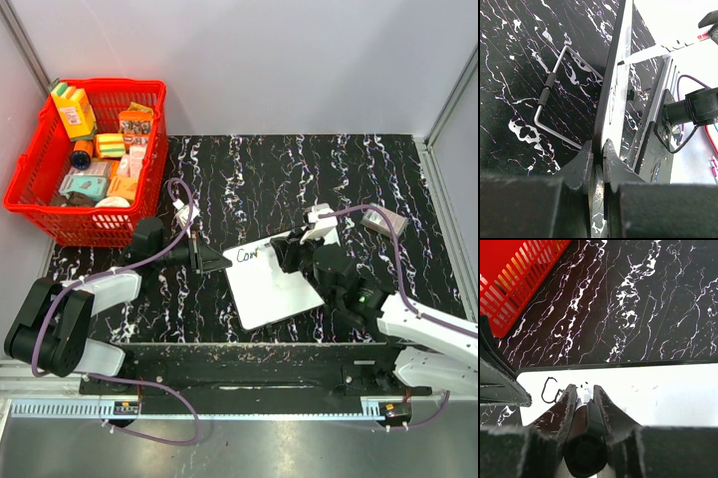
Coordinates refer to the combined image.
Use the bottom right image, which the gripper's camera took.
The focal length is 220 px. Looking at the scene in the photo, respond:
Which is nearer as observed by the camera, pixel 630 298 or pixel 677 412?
pixel 677 412

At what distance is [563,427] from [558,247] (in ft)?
1.844

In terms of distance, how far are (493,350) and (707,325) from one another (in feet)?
1.069

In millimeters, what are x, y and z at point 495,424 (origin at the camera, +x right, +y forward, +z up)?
(-189, 389, -121)

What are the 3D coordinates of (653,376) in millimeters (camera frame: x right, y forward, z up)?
(51, 209, -16)

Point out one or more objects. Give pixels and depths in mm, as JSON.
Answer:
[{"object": "whiteboard", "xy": [676, 395], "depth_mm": 207}, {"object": "black marker", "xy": [585, 434], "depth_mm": 76}]

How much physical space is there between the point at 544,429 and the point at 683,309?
372mm

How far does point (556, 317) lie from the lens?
1.553ft

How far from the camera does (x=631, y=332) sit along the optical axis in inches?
15.81

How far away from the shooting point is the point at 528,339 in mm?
468

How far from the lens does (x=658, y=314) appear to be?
1.326 feet

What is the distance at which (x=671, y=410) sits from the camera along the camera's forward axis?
210mm

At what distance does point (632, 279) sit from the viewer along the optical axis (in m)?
0.464

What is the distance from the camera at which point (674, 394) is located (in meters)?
0.207

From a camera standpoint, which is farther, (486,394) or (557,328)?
(557,328)

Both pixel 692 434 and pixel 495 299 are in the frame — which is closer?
pixel 692 434

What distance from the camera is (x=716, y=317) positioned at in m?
0.369

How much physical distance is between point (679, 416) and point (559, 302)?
0.376 m
